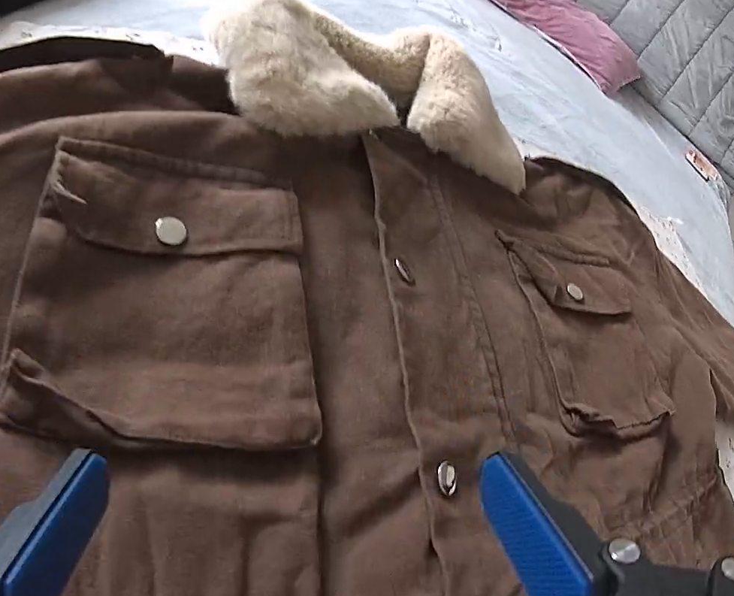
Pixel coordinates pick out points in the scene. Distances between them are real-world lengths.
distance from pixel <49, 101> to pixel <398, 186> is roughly 0.198 metres
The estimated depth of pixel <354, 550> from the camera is 0.144 metres.
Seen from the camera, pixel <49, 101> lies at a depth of 0.179 metres.
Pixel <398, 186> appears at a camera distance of 0.264 metres.
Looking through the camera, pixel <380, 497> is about 0.159 metres away.
